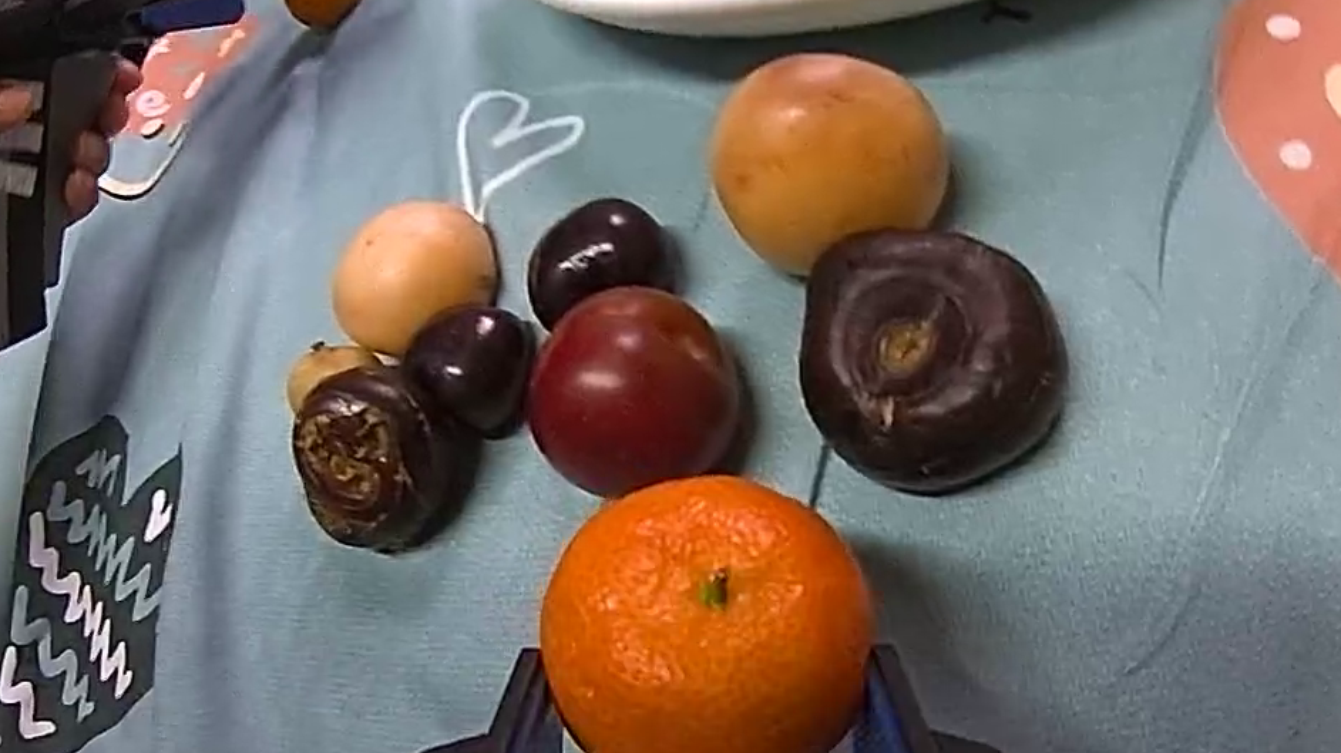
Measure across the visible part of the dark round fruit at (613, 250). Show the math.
Real size ≈ 3.2 cm
Opposite edges: (527, 279), (665, 234)
Apparent size = √((665 - 527)² + (279 - 234)²) = 145 px
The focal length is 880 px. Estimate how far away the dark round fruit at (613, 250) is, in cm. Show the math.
Distance from the camera = focal length · real size / apparent size = 880 · 3.2 / 145 = 19.4 cm
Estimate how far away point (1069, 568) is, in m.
0.14
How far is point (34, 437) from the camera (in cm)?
30.6
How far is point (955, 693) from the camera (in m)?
0.14
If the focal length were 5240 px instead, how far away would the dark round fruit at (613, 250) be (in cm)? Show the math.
Distance from the camera = focal length · real size / apparent size = 5240 · 3.2 / 145 = 115.6 cm
